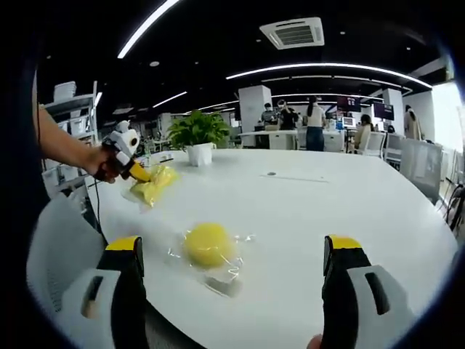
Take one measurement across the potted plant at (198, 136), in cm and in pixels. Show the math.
True span ≈ 29.2 cm
Endpoints: (185, 150), (219, 114)
Span in the image = sqrt((219 - 185)^2 + (150 - 114)^2) = 50 px
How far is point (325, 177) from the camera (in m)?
0.548
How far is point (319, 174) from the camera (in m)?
0.580
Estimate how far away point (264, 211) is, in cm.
36.9
